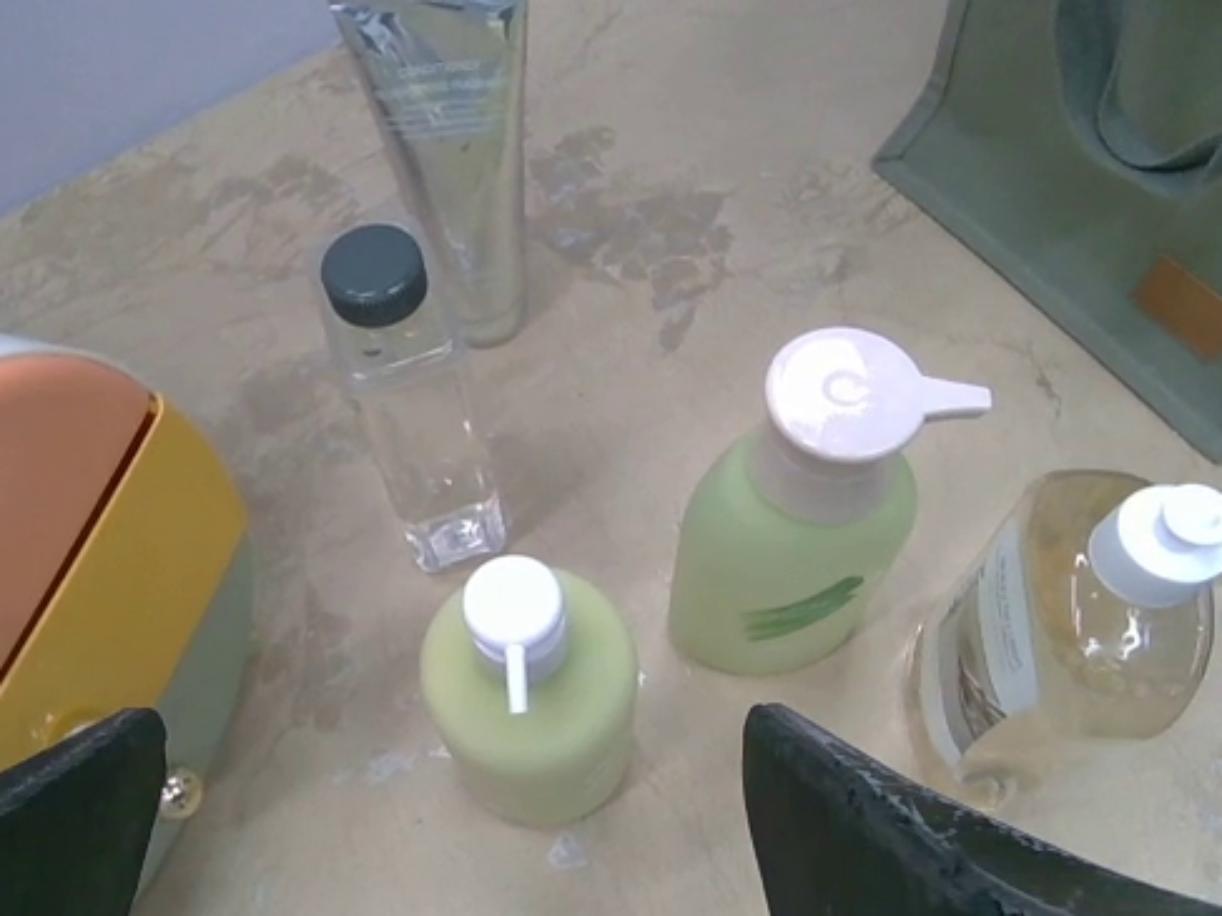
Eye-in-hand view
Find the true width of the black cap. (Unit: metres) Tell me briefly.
0.034 m, roughly.
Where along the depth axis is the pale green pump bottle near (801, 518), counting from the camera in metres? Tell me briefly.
I'd estimate 0.320 m.
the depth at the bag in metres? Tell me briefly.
0.379 m, roughly.
